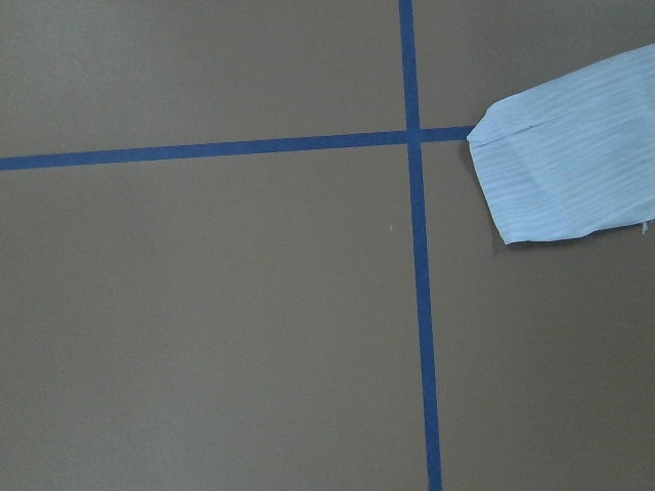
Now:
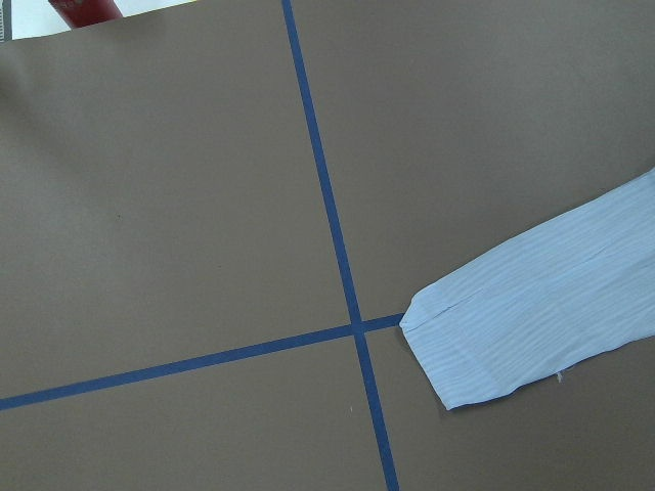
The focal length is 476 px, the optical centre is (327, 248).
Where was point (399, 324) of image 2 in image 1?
[466, 137]
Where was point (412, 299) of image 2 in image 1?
[488, 109]
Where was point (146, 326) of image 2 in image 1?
[155, 97]
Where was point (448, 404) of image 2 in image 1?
[507, 238]
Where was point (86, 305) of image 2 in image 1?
[81, 60]
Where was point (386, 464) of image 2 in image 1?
[421, 294]
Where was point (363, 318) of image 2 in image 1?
[423, 126]
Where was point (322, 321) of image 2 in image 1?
[372, 121]
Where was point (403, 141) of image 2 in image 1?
out of view
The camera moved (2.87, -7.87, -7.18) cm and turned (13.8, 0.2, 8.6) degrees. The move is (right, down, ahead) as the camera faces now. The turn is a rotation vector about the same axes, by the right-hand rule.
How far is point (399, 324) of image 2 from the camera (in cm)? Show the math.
In image 1: (466, 137)
Lens distortion: small
Without the rotation = (466, 137) rotated by (-13.8, -0.2, -8.6) degrees = (451, 235)
Disparity in y = 235 − 324 = -89 px
Pixels from centre = 235 − 248 = -13 px
Depth = (focal length × move down − pixels from centre × move ahead) / disparity = (476 × (-7.87) − (-13) × (-7.18)) / (-89) = (-3746.12 − 93.34) / (-89) = -3839.46 / (-89) = 43.1 cm
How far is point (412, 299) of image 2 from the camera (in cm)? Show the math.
In image 1: (488, 109)
Lens distortion: small
Without the rotation = (488, 109) rotated by (-13.8, -0.2, -8.6) degrees = (466, 206)
Disparity in y = 206 − 299 = -93 px
Pixels from centre = 206 − 248 = -42 px
Depth = (focal length × move down − pixels from centre × move ahead) / disparity = (476 × (-7.87) − (-42) × (-7.18)) / (-93) = (-3746.12 − 301.56) / (-93) = -4047.68 / (-93) = 43.5 cm
